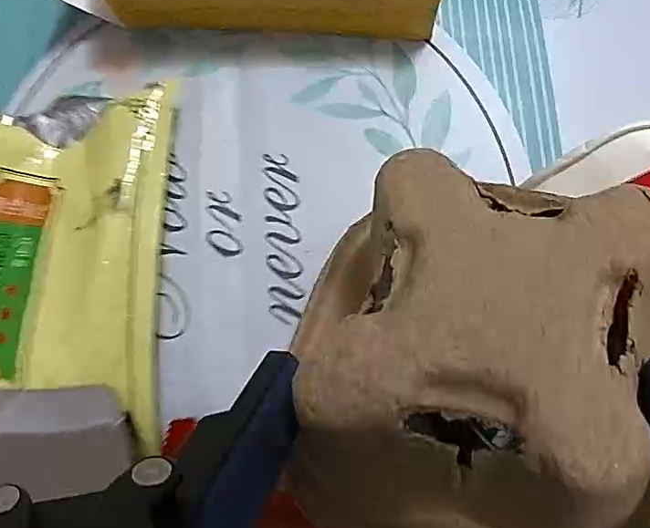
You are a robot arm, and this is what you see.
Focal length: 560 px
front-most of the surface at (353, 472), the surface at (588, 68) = surface at (353, 472)
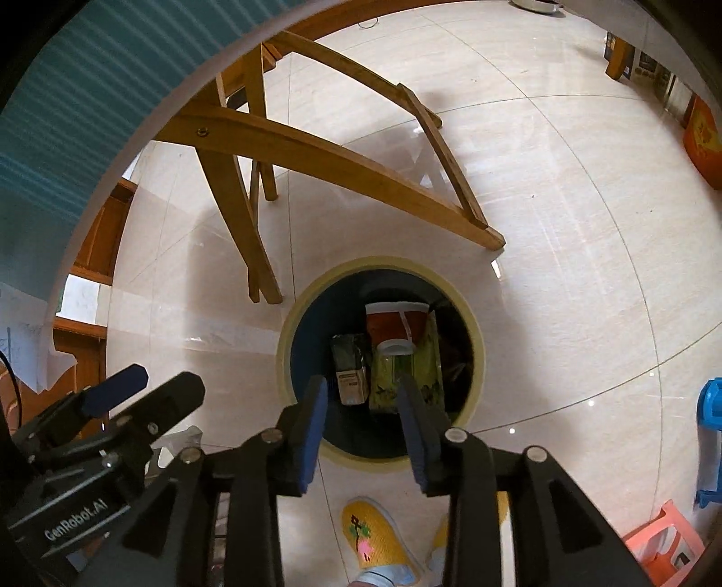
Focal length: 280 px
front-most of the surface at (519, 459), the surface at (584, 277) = surface at (519, 459)
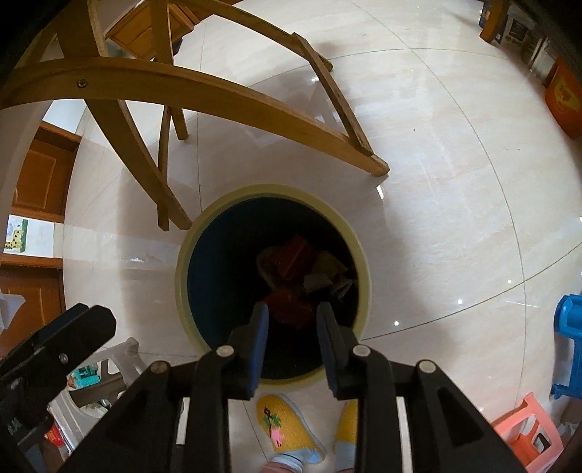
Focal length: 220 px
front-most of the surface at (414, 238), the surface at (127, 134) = surface at (127, 134)
